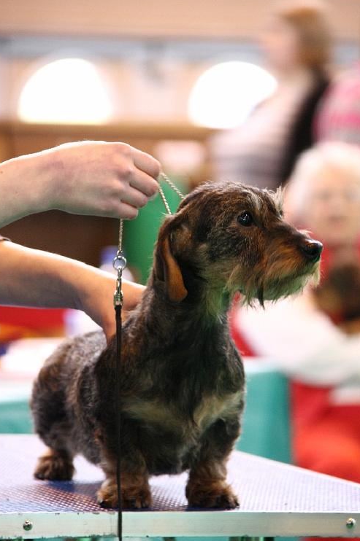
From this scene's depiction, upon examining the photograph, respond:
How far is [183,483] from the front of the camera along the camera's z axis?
2747 millimetres

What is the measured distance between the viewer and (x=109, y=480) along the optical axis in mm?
2333

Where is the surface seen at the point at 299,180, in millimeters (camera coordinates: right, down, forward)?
(407, -306, 5450)

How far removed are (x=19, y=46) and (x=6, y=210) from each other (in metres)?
13.5

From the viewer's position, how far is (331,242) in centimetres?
519

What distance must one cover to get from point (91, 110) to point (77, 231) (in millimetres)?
4353

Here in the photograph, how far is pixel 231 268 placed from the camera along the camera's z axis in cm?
232

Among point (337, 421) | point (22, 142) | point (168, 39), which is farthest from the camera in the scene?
point (168, 39)

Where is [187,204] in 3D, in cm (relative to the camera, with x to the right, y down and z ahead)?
(1, -10, 240)

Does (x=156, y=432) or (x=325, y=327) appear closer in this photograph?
(x=156, y=432)

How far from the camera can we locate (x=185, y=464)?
7.93ft

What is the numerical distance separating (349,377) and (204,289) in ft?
8.66

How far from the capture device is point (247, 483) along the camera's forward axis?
270 cm

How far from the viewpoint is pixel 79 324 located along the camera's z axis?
6.47 metres

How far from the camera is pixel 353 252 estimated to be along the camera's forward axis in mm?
5186

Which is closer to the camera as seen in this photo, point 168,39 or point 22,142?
point 22,142

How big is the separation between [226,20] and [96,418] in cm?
1366

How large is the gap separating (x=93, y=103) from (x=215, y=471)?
12709mm

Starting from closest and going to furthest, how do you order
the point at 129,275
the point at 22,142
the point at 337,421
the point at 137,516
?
the point at 137,516, the point at 337,421, the point at 129,275, the point at 22,142

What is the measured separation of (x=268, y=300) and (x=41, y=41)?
44.6 ft

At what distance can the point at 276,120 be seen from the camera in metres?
6.65

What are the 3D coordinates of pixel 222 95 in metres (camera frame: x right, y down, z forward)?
(0.41, -1.70, 15.54)

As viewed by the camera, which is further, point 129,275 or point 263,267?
point 129,275
